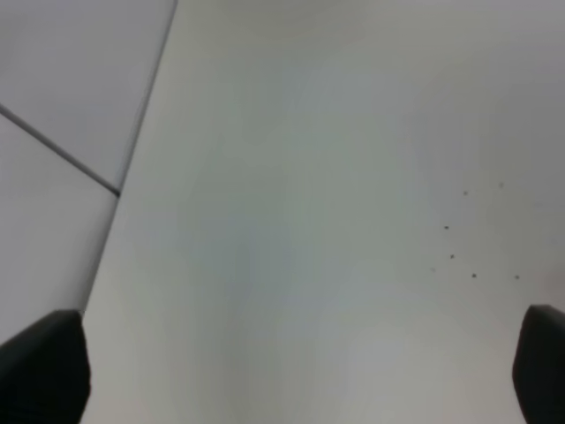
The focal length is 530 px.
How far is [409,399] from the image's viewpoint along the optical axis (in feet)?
1.435

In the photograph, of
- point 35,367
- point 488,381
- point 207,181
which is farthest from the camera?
point 207,181

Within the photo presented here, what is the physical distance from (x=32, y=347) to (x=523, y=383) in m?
0.103

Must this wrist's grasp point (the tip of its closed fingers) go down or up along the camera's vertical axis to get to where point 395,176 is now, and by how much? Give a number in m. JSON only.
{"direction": "up", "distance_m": 0.066}

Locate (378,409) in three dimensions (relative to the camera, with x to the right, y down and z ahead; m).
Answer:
(0.074, 0.158, 0.439)

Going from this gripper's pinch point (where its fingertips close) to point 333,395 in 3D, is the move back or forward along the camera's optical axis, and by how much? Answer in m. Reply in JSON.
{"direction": "forward", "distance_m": 0.323}

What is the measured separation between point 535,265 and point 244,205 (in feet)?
0.845

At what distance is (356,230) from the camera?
0.479 metres

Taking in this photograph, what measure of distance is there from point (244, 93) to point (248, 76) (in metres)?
0.018

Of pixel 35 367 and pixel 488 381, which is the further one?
pixel 488 381

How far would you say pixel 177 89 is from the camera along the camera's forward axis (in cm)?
54.5

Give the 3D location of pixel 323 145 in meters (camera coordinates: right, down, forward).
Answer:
(0.034, -0.066, 0.505)

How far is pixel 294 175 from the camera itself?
19.75 inches

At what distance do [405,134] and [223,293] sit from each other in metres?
0.221

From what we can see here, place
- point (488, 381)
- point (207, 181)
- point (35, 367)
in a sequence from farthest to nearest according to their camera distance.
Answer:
1. point (207, 181)
2. point (488, 381)
3. point (35, 367)

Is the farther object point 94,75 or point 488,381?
point 94,75

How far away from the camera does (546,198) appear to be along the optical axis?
1.514 feet

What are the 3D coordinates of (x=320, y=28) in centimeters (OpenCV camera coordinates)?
(3.3, -18.6, 53.7)

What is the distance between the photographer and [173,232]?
50.6 cm

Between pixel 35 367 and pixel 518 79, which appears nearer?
pixel 35 367

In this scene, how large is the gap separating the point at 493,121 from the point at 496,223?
0.094 m

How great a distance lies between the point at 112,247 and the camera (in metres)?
0.511

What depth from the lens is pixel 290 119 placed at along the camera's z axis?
51.7 centimetres

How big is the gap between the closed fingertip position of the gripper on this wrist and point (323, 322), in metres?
0.346

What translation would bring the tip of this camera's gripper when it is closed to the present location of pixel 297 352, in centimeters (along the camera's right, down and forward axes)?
(0.6, 8.8, 33.6)

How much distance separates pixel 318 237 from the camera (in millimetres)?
483

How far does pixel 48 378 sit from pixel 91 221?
46.5 cm
